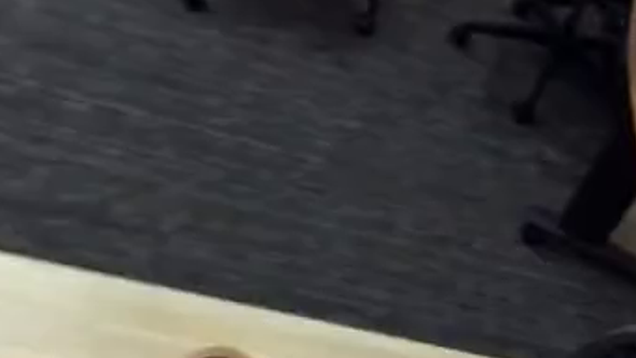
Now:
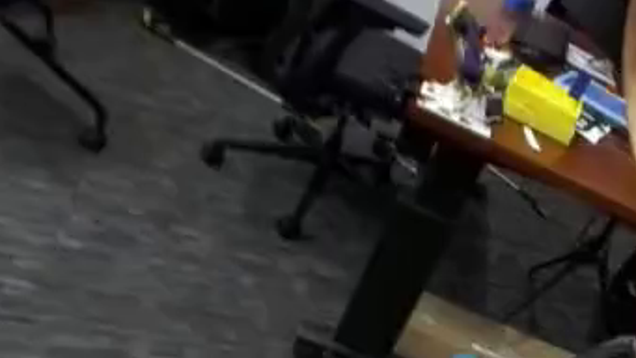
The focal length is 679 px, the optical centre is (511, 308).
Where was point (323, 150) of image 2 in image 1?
[558, 33]
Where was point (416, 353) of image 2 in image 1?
[628, 243]
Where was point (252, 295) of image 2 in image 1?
[490, 177]
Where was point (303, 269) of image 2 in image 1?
[533, 154]
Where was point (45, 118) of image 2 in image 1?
[328, 5]
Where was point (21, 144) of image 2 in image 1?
[312, 31]
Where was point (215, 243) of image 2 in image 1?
[461, 126]
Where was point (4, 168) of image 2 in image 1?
[301, 55]
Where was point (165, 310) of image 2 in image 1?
[421, 188]
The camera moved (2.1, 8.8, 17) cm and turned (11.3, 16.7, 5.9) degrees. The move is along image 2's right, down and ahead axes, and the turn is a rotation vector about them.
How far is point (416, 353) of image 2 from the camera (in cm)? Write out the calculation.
In image 1: (628, 243)
Lens distortion: small
Without the rotation = (628, 243) rotated by (-11.3, -16.7, -5.9) degrees = (428, 377)
Parallax in y = 377 - 353 = 24 px
Pixels from centre = 377 - 308 = 69 px
Depth = (focal length · move down - pixels from centre · move ahead) / parallax = (679 · 8.8 - 69 · 17) / 24 = (5975.2 - 1173) / 24 = 4802.2 / 24 = 200.1 cm
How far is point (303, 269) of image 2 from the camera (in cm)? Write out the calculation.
In image 1: (533, 154)
Lens distortion: small
Without the rotation = (533, 154) rotated by (-11.3, -16.7, -5.9) degrees = (323, 297)
Parallax in y = 297 - 269 = 28 px
Pixels from centre = 297 - 308 = -11 px
Depth = (focal length · move down - pixels from centre · move ahead) / parallax = (679 · 8.8 - (-11) · 17) / 28 = (5975.2 - (-187)) / 28 = 6162.2 / 28 = 220.1 cm
